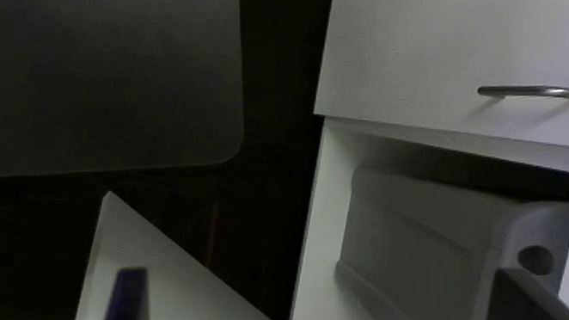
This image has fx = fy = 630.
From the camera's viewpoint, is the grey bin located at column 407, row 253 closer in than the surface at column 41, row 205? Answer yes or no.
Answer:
Yes.
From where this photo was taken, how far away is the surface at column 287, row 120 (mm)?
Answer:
~1304 mm.
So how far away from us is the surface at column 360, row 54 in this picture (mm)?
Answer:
~999 mm.
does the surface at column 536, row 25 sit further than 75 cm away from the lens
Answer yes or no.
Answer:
No.
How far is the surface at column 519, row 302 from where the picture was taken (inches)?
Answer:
~5.9 in.
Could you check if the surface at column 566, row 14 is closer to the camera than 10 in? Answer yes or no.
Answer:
No.
